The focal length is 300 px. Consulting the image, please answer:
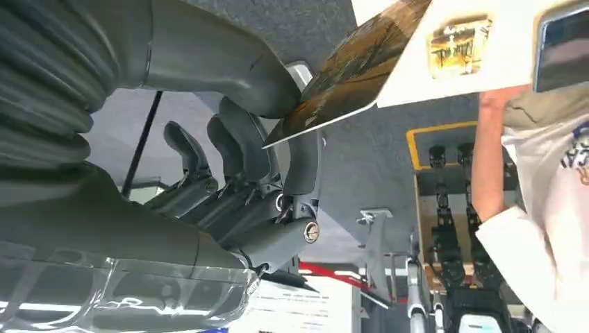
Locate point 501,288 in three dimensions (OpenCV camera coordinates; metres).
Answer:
(1.198, 0.698, 1.724)

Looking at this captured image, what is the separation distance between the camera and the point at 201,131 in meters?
2.175

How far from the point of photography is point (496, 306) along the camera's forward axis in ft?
5.378

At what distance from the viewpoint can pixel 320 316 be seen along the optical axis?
6.417 metres

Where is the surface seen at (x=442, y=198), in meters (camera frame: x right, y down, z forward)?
(1.041, 0.207, 2.109)

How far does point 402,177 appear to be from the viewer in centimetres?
274.5

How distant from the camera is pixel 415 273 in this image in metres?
1.942

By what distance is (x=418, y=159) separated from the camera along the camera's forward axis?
2.432 meters

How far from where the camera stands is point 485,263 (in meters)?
1.797

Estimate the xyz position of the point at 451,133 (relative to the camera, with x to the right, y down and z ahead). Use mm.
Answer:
(1080, -243, 2061)

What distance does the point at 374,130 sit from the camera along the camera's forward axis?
84.31 inches

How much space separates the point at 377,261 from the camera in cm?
333.5
